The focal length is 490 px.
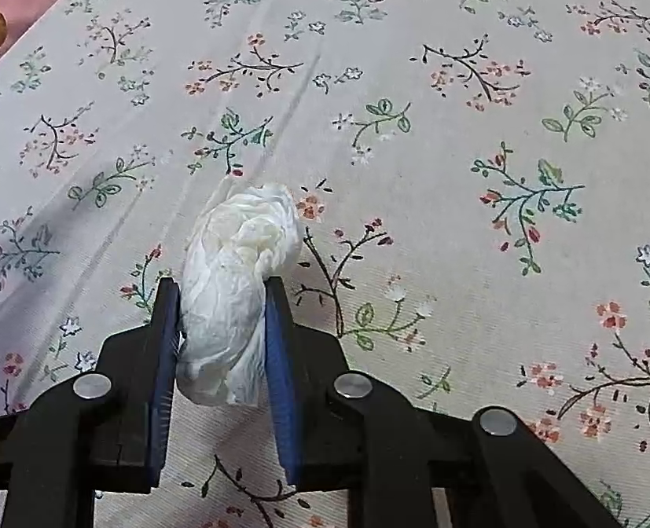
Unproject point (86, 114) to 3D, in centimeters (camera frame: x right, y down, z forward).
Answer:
(-12.6, -7.8, 22.6)

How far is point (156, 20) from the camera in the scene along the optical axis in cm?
26.3

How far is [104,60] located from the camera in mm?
250

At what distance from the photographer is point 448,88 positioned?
0.202 m

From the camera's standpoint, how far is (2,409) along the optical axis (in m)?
0.147

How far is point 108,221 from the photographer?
188 millimetres

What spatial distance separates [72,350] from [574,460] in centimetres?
17.2

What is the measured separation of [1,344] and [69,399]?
0.413 ft

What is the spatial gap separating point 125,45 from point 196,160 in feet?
0.404

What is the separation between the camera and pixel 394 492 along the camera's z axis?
0.061m

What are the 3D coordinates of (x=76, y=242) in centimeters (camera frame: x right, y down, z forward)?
(-10.3, -0.7, 18.4)

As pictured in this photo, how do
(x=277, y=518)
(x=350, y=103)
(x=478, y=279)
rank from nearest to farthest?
1. (x=277, y=518)
2. (x=478, y=279)
3. (x=350, y=103)

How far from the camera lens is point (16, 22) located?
285mm

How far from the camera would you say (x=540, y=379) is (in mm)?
137

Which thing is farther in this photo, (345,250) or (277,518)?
(345,250)

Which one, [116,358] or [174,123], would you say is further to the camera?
[174,123]

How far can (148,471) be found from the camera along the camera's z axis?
0.066 metres

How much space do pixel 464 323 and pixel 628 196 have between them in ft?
0.279

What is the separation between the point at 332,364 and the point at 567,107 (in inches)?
6.46

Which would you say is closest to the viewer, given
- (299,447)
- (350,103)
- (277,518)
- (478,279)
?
(299,447)

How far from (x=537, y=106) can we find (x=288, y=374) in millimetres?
166

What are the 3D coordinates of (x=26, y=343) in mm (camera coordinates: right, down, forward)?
(-113, 36, 161)
